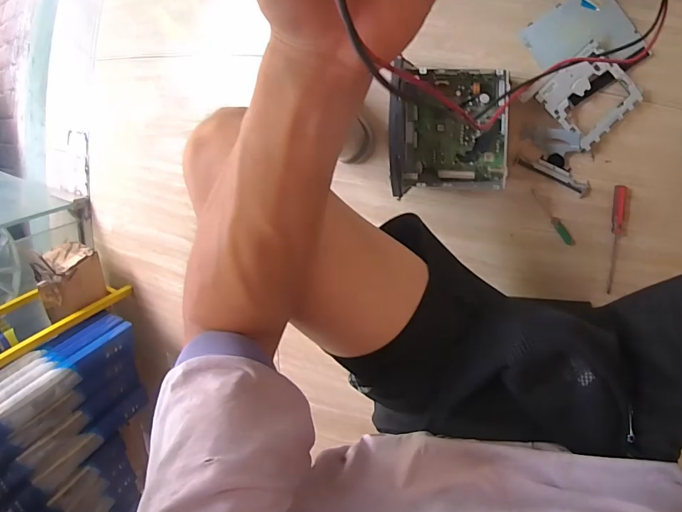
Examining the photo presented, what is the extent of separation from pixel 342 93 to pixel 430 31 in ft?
1.838

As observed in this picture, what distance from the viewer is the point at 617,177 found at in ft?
1.961

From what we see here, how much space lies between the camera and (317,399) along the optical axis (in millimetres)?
957

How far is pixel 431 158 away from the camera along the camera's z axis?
681 millimetres

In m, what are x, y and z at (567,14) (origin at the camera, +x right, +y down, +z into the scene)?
(0.336, -0.378, 0.538)

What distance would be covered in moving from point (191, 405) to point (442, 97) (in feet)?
1.894

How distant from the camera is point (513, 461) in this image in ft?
1.164

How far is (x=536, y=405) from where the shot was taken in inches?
14.60

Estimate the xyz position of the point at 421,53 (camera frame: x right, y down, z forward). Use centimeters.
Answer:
(12.5, -34.3, 67.9)

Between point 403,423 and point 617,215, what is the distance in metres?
0.481

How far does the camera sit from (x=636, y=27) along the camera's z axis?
0.501m

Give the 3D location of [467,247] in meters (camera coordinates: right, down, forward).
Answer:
(0.219, -0.013, 0.741)

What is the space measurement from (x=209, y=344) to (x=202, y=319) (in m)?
0.018

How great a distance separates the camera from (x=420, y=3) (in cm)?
17.2

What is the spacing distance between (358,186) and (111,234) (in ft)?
2.584

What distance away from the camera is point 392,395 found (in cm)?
45.4

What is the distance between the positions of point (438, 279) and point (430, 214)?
10.21 inches

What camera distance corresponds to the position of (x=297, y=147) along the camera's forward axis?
222 mm
